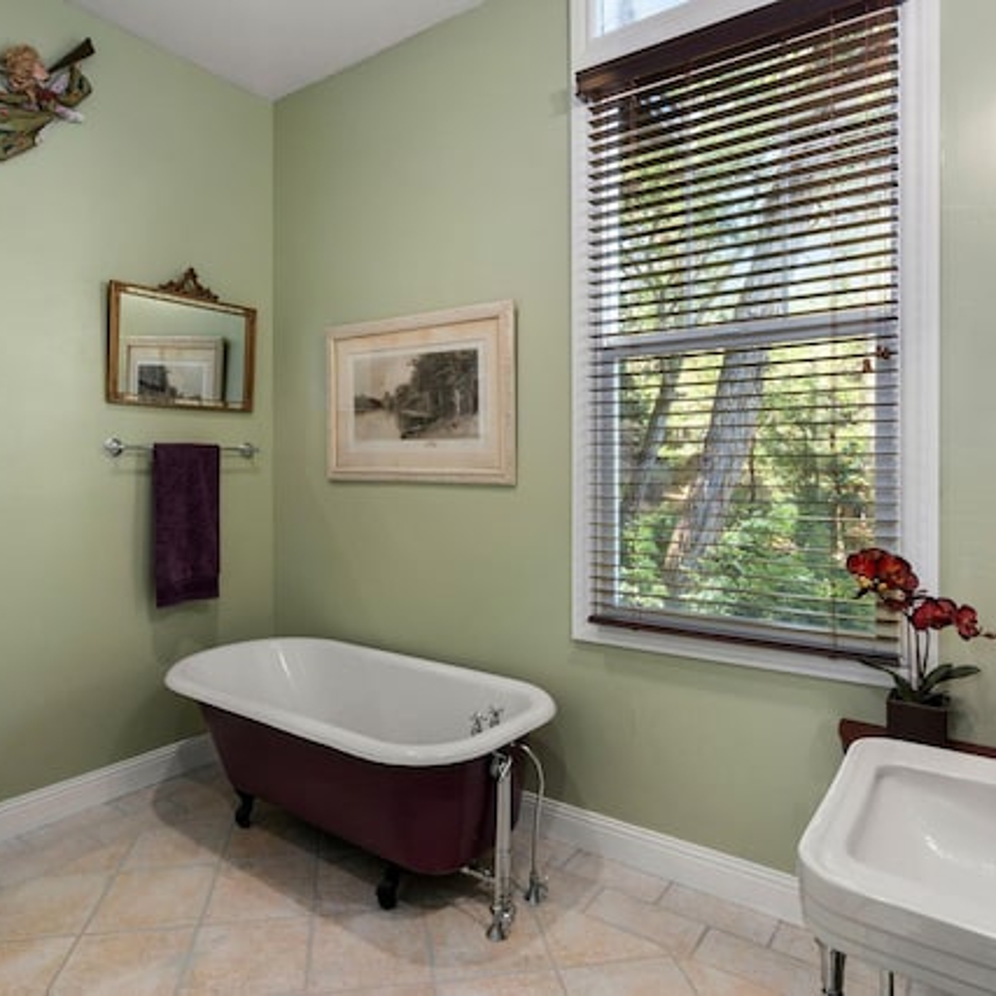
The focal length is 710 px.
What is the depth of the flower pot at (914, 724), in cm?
167.6
